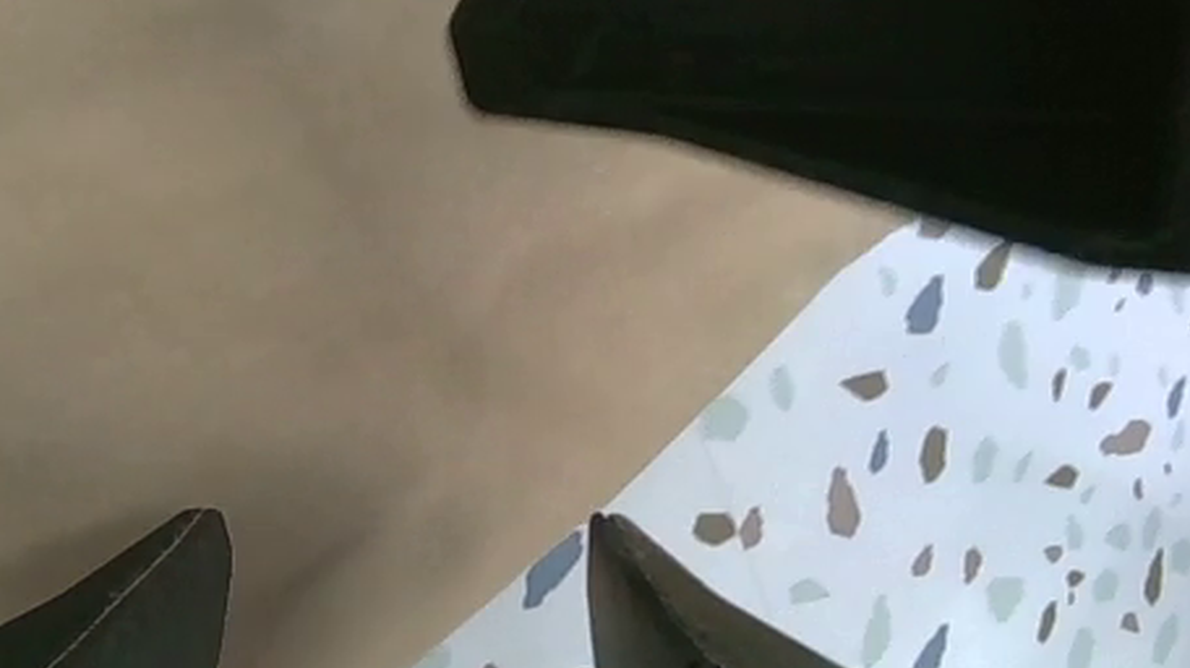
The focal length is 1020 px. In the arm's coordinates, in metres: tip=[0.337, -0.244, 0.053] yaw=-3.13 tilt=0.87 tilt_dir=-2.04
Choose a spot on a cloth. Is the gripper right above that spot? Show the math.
Cloth: at (63, 202)
Spot straight below the gripper: (324, 493)
Offset right in the picture ≈ -0.040 m
Offset up in the picture ≈ 0.048 m
Picture right, in the arm's axes = (cos(yaw), sin(yaw)) = (cos(-3.13), sin(-3.13)) = (-1.000, -0.012)
Picture up, in the arm's axes = (-sin(yaw), cos(yaw)) = (0.012, -1.000)
Move = offset right × picture right + offset up × picture up = -0.040 × (-1.000, -0.012) + 0.048 × (0.012, -1.000) = (0.041, -0.048) m
Target = tip + move = (0.337, -0.244) + (0.041, -0.048) = (0.378, -0.292) m
Length of the move = √(0.041² + (-0.048)²) = 0.063 m
Lined up (within 0.02 m)? 0.063 ≥ 0.02, so no
